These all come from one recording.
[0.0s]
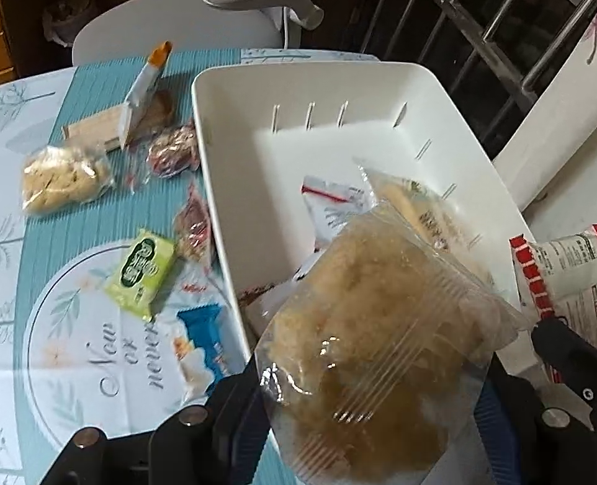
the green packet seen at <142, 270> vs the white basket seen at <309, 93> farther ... The white basket
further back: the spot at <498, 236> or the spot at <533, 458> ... The spot at <498, 236>
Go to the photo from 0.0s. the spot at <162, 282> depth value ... 0.307 meters
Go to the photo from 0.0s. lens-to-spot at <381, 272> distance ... 0.095 meters
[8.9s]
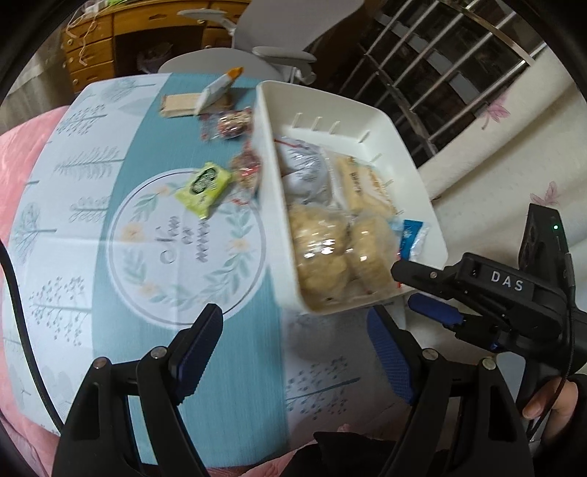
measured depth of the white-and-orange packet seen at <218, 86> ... 0.276 meters
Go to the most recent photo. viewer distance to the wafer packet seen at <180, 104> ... 0.285 meters
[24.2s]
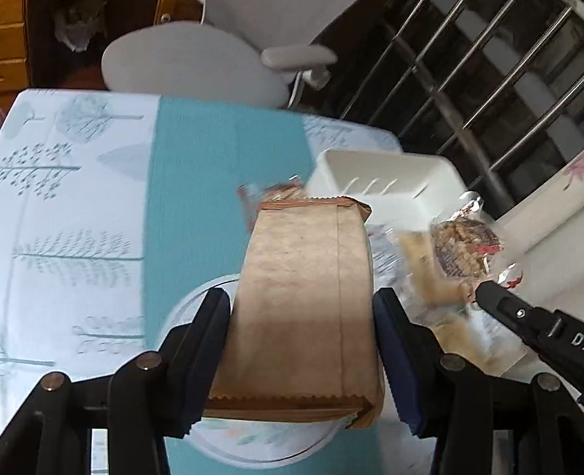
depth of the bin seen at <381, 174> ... 0.463 meters
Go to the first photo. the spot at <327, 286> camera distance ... 0.097 meters
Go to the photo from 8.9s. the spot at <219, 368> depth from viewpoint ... 0.214 meters
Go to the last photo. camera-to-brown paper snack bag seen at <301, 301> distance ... 0.111 meters
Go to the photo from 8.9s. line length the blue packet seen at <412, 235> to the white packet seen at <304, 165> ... 0.192 meters
